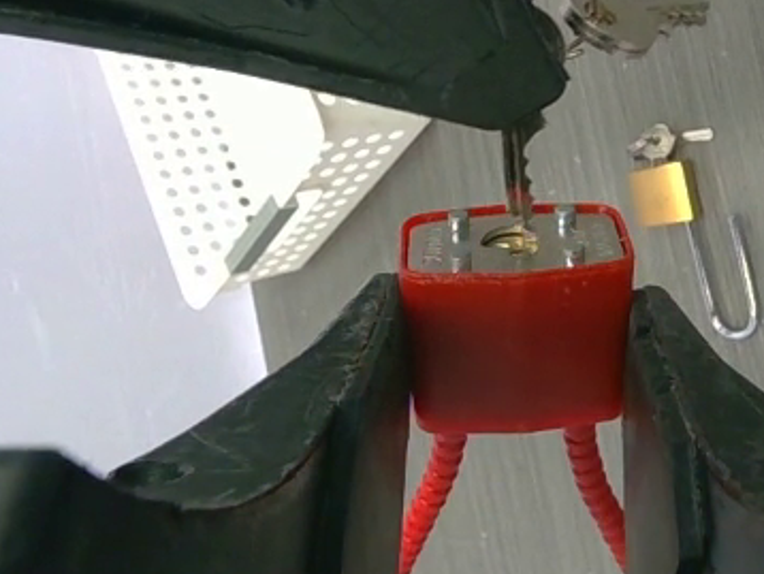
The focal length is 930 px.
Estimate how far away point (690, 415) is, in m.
0.09
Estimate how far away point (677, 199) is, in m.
0.40
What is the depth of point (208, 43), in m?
0.11
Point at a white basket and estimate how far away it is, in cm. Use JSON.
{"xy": [231, 180], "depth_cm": 64.7}
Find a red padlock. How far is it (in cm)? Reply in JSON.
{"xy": [513, 289], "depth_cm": 12.5}
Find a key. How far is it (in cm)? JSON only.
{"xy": [613, 20], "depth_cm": 13.5}
